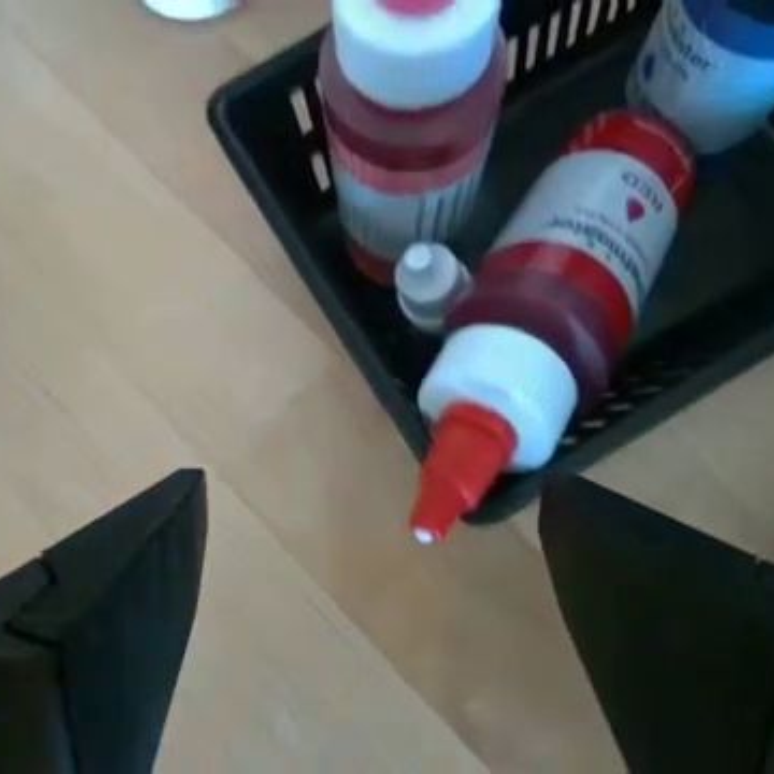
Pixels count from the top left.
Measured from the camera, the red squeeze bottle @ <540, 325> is 13.4 centimeters away.
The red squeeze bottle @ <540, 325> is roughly 3.1 centimeters across.
